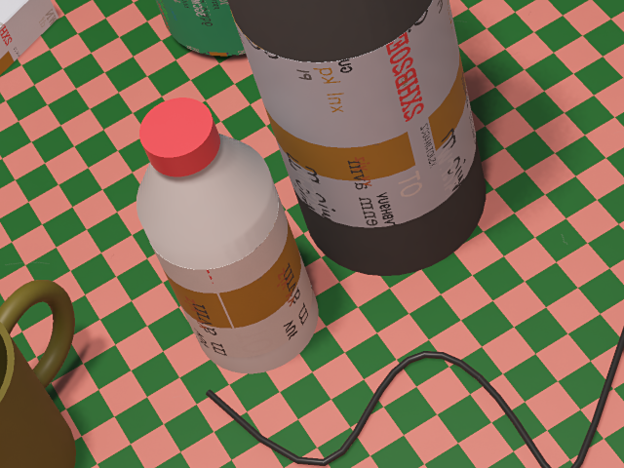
(1) I need to know: is the point at (487, 281) nearer the camera than the point at (412, 5) is?
Solution: No.
(2) The bottle seen at (223, 241) is how far from the camera in cm?
Solution: 71.3 cm.
(3) How far away does the mug seen at (24, 392) sit from the point where this was shot in cm?
Solution: 73.2 cm.
